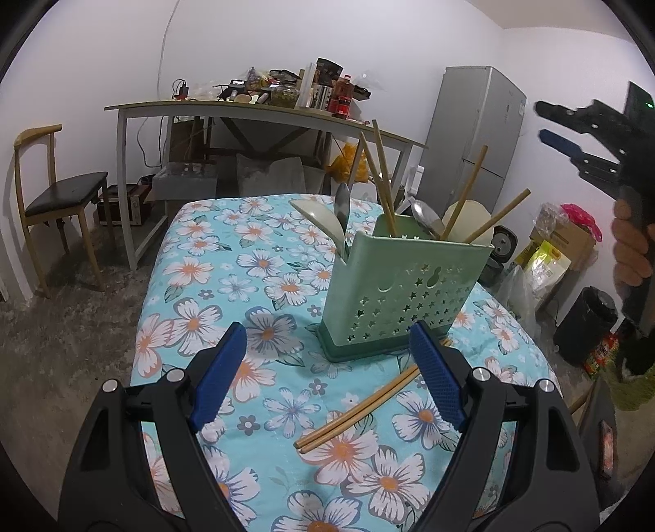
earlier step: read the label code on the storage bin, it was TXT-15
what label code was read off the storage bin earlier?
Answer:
TXT-15
What's the camera's distance to the grey fridge at pixel (471, 135)? Report lengths in m. Number only.
Answer:
1.57
Work out how far the green perforated utensil holder at pixel (393, 295) is from the camera's viewpoint. Report lengths in m. Number only.
Answer:
0.23
Quick check: how far is the floral tablecloth at pixel (229, 270) from the grey fridge at pixel (471, 135)? Report lengths in m. Number only.
Answer:
2.03
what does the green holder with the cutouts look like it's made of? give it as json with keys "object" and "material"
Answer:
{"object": "green holder", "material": "plastic"}
For pixel (194, 96) and the floral tablecloth at pixel (229, 270), which is farther from the camera?
Answer:
pixel (194, 96)
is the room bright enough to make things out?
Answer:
yes, the room is well lit and most things are easy to see.
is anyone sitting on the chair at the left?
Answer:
no, it's empty
